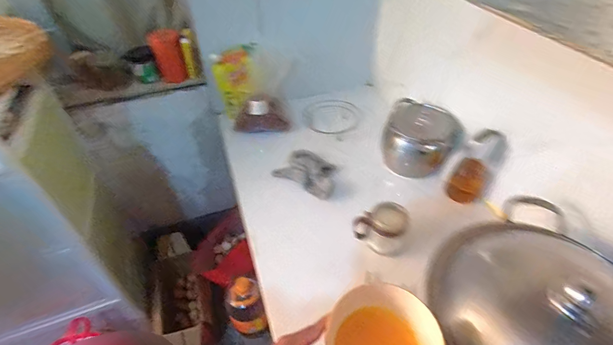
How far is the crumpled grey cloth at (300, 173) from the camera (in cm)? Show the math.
Endpoints: (273, 169), (329, 197)
Actual span ≈ 17.1 cm
Apparent span = √((329 - 273)² + (197 - 169)²) = 63 px
Focal length ≈ 330 px
Distance from the camera = focal length · actual span / apparent span = 330 · 17.1 / 63 = 89.6 cm
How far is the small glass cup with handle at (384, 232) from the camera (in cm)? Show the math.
Endpoints: (352, 224), (409, 224)
Actual span ≈ 12.6 cm
Apparent span = 409 - 352 = 57 px
Distance from the camera = focal length · actual span / apparent span = 330 · 12.6 / 57 = 72.9 cm
